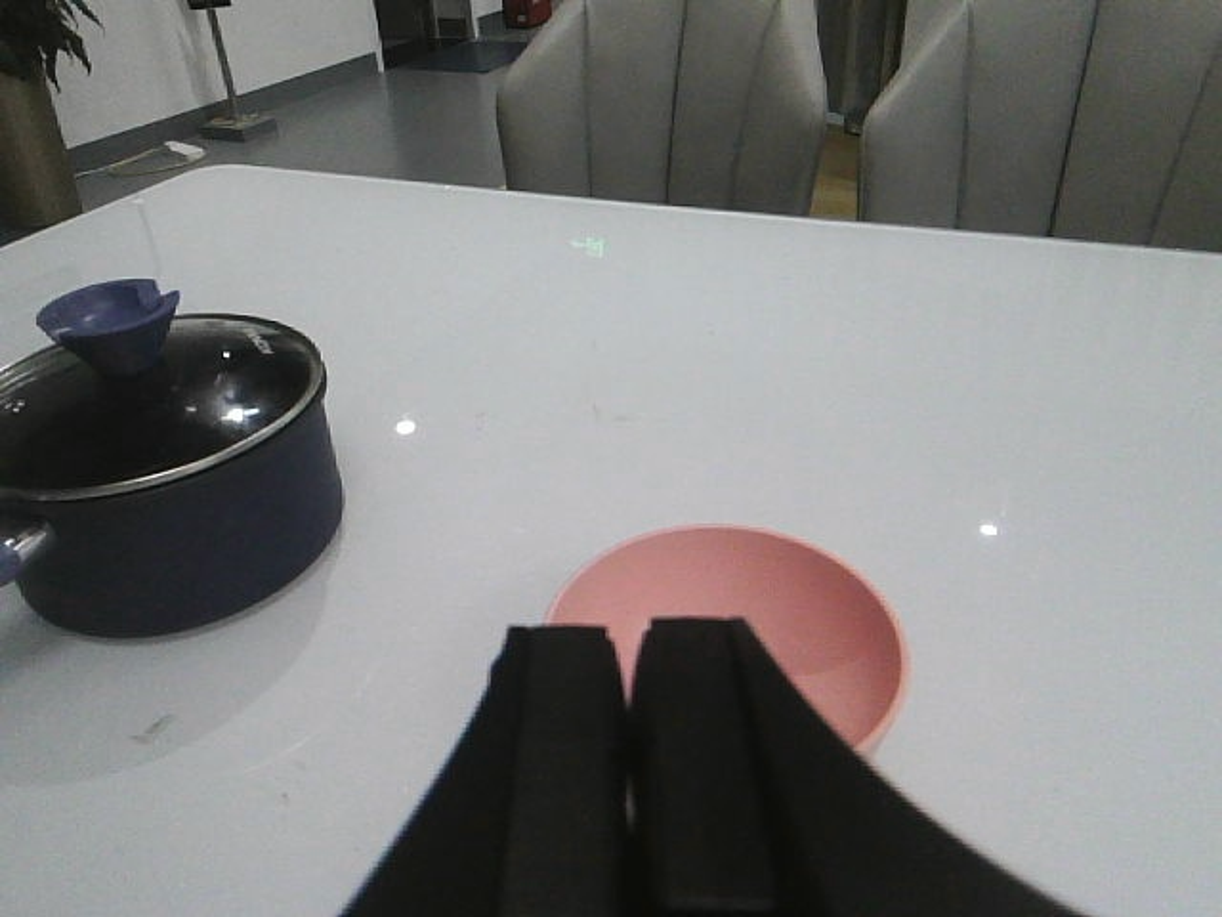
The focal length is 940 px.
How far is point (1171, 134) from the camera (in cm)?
109.8
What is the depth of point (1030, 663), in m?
0.410
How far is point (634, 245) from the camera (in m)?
0.850
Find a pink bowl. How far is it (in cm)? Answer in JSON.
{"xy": [825, 625], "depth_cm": 38.6}
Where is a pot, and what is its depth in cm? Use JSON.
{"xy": [172, 491], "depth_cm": 39.9}
